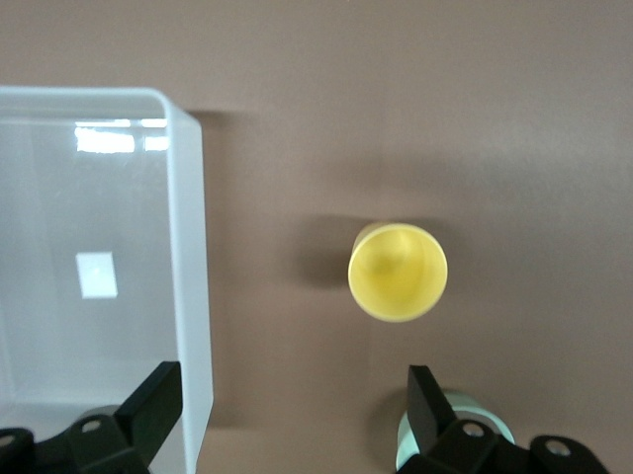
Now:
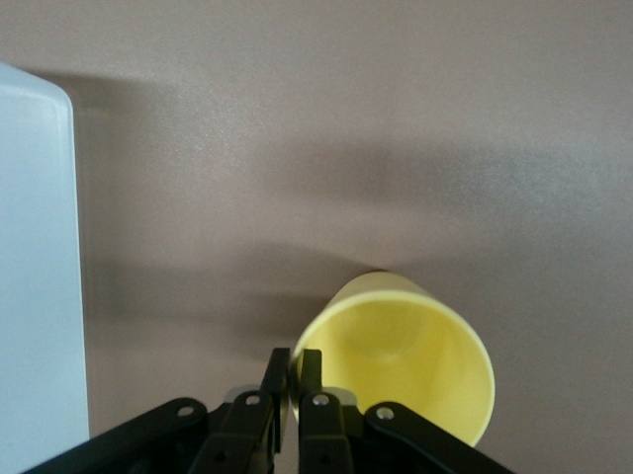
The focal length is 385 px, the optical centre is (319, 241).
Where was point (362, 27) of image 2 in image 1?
[363, 78]
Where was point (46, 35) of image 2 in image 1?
[187, 88]
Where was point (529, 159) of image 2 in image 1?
[463, 151]
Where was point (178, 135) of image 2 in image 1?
[259, 142]
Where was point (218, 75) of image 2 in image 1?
[282, 107]
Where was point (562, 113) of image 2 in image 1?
[480, 123]
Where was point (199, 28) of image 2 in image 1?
[271, 81]
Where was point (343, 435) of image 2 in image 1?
on the gripper
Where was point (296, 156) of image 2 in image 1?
[327, 152]
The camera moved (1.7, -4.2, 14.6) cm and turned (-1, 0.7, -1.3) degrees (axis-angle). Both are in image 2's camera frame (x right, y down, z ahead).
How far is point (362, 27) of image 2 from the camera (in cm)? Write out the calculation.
In image 1: (363, 78)
Lens distortion: small
Corrected for the turn = (363, 78) rotated by (1, -0.7, 1.3) degrees = (362, 71)
Shift in y = 71 − 27 = 44 px
Pixels from centre = 71 − 241 = -170 px
Depth = (focal length × move down − pixels from centre × move ahead) / shift = (385 × (-4.2) − (-170) × 14.6) / 44 = (-1617 − (-2482)) / 44 = 865 / 44 = 19.7 cm
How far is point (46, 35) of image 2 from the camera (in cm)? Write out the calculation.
In image 1: (187, 88)
Lens distortion: small
Corrected for the turn = (187, 88) rotated by (1, -0.7, 1.3) degrees = (184, 76)
Shift in x = 184 − 46 = 138 px
Pixels from centre = 184 − 319 = -135 px
Depth = (focal length × move right − pixels from centre × move ahead) / shift = (385 × 1.7 − (-135) × 14.6) / 138 = (654.5 − (-1971)) / 138 = 2625.5 / 138 = 19.0 cm
